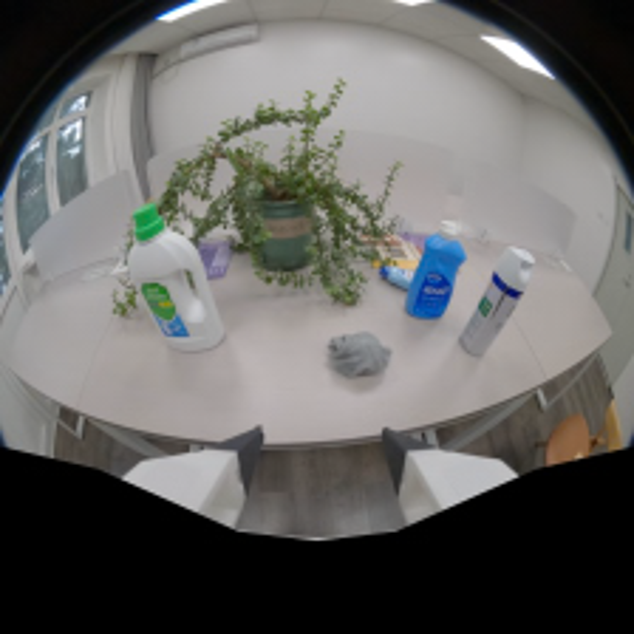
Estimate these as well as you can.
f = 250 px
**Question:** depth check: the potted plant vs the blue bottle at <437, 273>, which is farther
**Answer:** The potted plant

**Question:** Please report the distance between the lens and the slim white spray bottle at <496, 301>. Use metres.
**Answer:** 0.313 metres

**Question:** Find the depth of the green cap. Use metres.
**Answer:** 0.236 metres

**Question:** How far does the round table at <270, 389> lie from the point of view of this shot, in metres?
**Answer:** 0.354 metres

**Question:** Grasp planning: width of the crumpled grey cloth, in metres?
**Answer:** 0.087 metres

